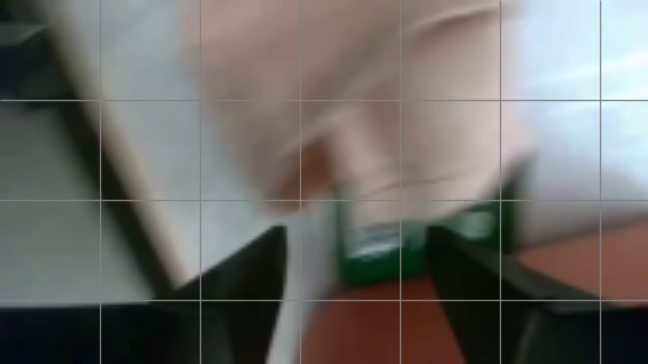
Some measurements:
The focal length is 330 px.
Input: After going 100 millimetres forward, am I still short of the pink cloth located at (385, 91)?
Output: No
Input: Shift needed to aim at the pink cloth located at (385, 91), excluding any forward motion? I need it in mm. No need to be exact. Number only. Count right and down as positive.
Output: [+15, -43]
